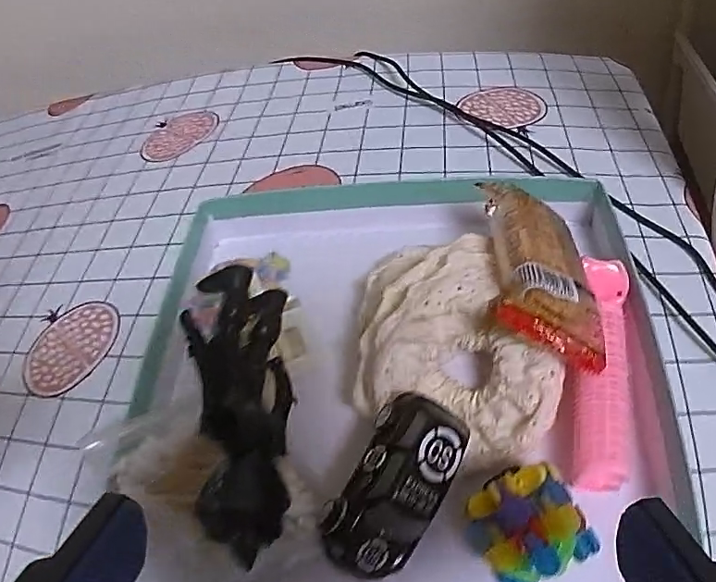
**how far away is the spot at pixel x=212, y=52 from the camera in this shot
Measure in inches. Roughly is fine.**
23

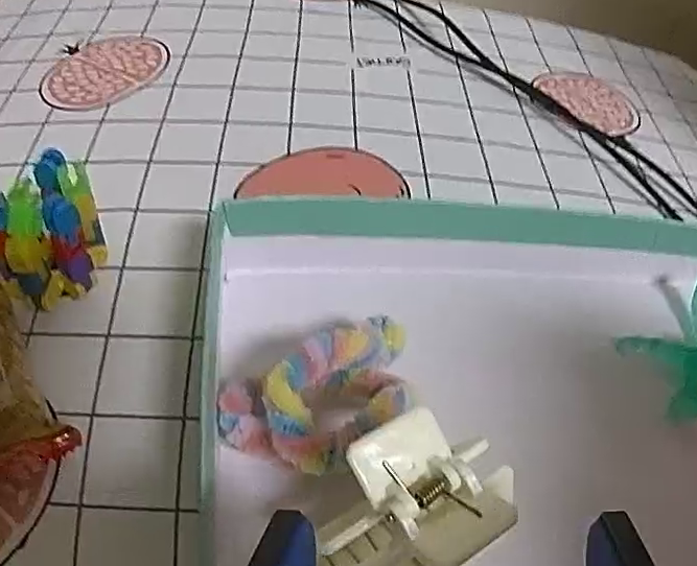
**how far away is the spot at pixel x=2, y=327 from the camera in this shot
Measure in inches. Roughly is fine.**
7

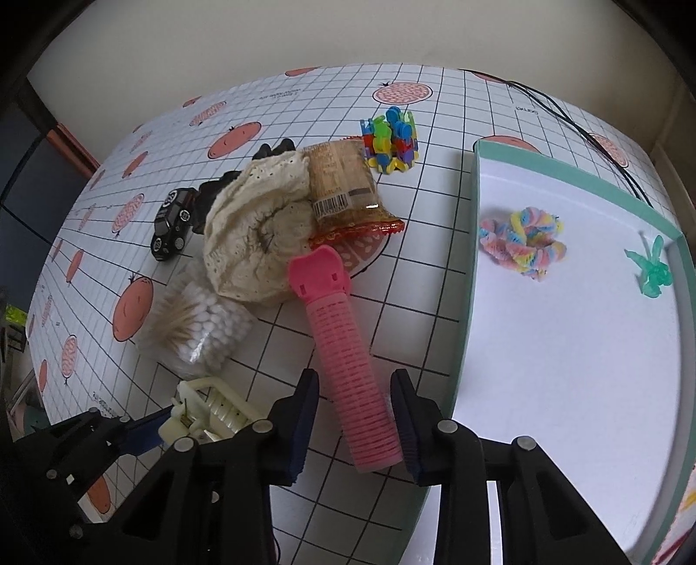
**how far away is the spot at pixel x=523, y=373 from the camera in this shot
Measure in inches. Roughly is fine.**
5

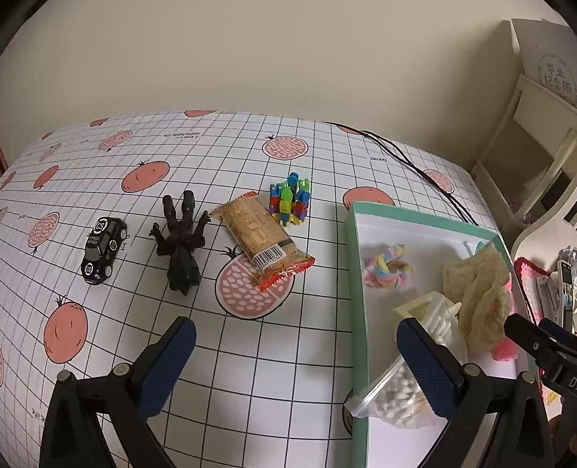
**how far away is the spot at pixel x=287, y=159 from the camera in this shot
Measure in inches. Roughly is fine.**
12

